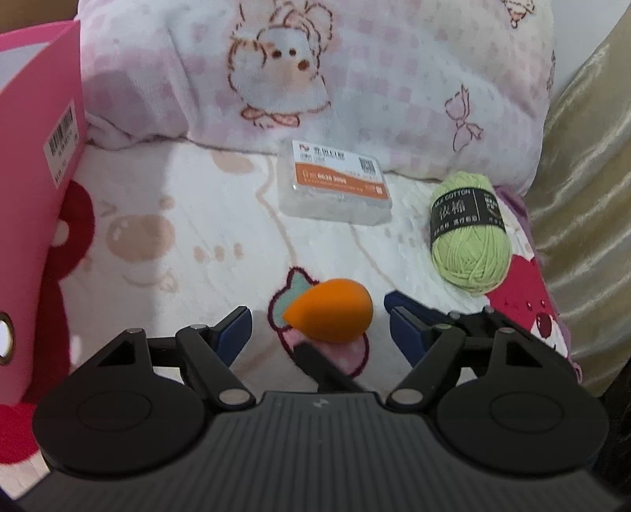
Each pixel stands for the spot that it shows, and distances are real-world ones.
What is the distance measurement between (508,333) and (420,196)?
0.789 feet

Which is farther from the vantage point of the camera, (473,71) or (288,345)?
(473,71)

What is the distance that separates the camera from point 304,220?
226mm

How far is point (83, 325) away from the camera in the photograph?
123 mm

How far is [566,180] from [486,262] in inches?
24.18

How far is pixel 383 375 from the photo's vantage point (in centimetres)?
18.2

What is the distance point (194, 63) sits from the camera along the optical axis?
0.568ft

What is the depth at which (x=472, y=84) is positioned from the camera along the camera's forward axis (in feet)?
0.88

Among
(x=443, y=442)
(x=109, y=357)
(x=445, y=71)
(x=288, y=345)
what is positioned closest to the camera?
(x=443, y=442)

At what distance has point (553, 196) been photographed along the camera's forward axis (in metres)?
0.58

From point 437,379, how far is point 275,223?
0.557 feet

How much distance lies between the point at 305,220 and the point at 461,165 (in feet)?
0.71

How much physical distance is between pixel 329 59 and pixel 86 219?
22.6 centimetres

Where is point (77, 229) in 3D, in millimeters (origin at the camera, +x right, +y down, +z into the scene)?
(-159, -8, 146)

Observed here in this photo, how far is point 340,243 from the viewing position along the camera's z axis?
0.23 m

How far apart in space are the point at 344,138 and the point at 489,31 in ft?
0.79

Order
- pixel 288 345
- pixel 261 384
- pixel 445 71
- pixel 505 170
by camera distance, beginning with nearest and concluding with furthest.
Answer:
pixel 261 384, pixel 288 345, pixel 445 71, pixel 505 170

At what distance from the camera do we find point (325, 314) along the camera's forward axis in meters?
0.17

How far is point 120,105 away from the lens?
0.17 m

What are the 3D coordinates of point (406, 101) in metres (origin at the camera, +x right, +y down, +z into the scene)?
(0.086, -0.137, 0.255)

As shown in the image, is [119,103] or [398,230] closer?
[119,103]

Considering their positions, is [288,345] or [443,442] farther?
[288,345]

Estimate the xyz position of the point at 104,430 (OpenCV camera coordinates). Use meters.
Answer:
(-0.045, 0.040, 0.040)
